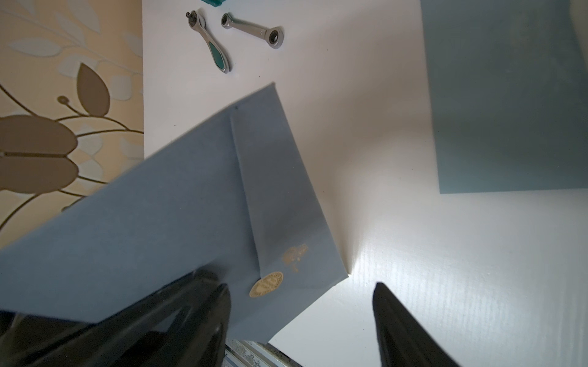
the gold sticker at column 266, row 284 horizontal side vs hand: Left
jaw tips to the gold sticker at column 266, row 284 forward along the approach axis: 4.1 centimetres
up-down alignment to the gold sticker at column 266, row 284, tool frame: 4.4 centimetres down
